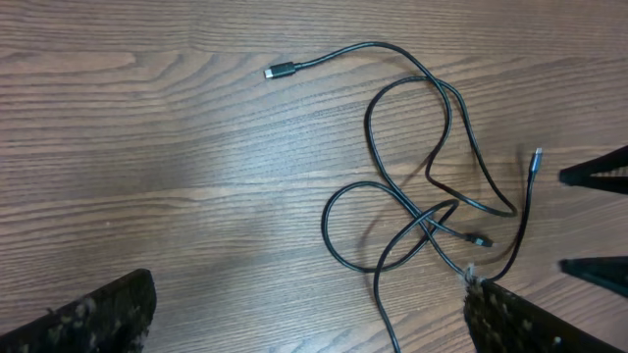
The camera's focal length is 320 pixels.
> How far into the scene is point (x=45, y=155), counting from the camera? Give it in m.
About 0.258 metres.
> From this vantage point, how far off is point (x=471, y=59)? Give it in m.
About 0.379 metres.
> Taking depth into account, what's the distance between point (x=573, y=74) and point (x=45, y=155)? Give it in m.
About 0.605 metres.
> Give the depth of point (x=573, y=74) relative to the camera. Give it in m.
About 0.425 metres.
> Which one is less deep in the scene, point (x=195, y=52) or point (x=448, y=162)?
Point (x=195, y=52).
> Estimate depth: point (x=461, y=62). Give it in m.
About 0.375 metres.
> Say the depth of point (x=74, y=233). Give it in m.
About 0.262 metres.
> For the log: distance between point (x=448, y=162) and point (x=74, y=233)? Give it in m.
About 0.375 metres.
